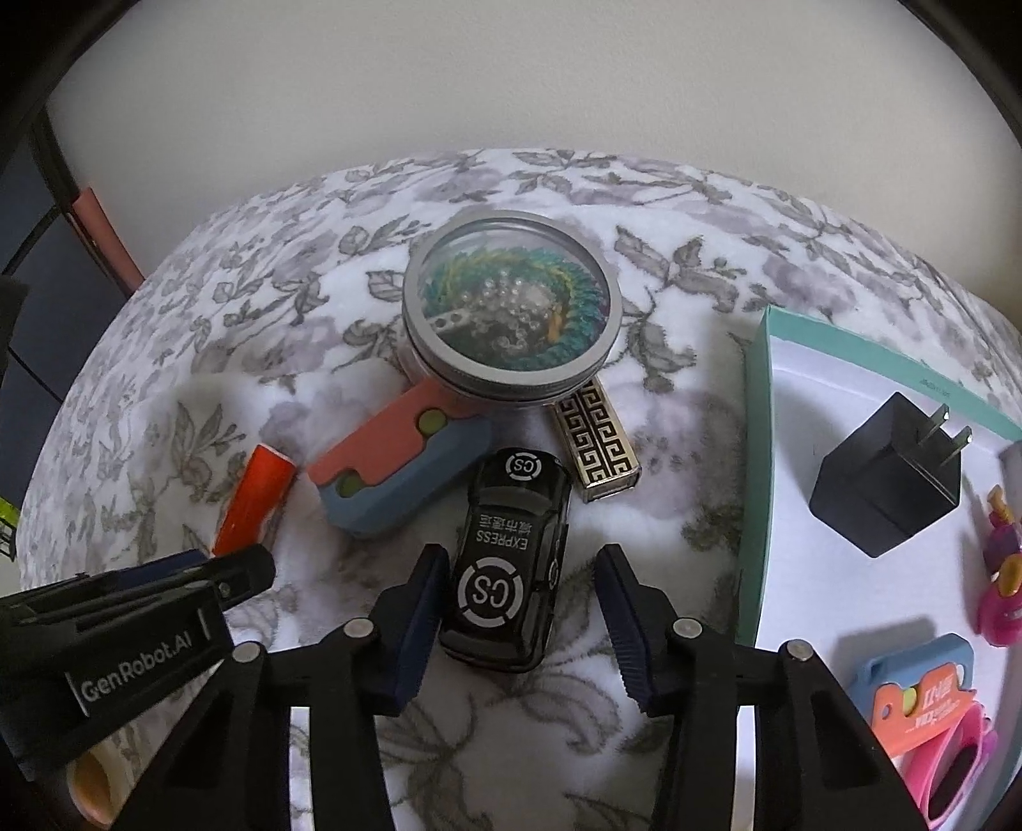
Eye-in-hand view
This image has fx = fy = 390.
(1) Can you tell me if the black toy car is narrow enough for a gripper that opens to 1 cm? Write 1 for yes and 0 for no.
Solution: 0
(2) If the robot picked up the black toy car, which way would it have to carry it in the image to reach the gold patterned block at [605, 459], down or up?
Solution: Up.
